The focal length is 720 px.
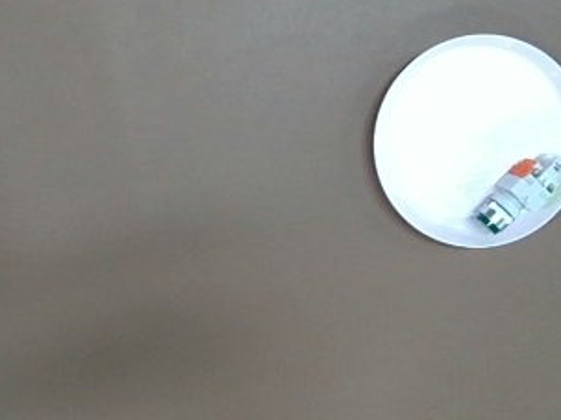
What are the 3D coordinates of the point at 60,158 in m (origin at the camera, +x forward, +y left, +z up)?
(0.627, 0.198, 0.047)

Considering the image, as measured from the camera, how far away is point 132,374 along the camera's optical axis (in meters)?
0.661

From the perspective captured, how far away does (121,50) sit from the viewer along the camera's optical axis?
616 millimetres

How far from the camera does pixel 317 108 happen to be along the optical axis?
25.02 inches

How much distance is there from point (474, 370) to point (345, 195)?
20.5 cm

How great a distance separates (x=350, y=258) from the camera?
2.158 feet

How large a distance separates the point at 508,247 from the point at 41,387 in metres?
0.448

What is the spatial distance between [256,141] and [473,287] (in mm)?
238

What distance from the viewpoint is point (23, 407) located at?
2.163 feet

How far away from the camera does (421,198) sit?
649mm

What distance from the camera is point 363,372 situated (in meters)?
0.675

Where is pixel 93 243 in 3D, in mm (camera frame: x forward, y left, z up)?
(640, 170, -30)

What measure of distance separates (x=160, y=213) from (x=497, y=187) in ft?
0.981

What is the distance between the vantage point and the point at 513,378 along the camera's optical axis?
2.249 ft

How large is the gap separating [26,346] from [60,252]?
9.6 cm

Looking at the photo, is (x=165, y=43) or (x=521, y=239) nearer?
(x=165, y=43)

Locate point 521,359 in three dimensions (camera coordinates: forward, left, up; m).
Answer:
(0.683, -0.220, -0.137)

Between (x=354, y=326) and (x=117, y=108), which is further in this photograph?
(x=354, y=326)

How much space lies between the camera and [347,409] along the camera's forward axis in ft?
2.230

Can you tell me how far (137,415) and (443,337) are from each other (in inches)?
11.49

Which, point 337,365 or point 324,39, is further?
point 337,365
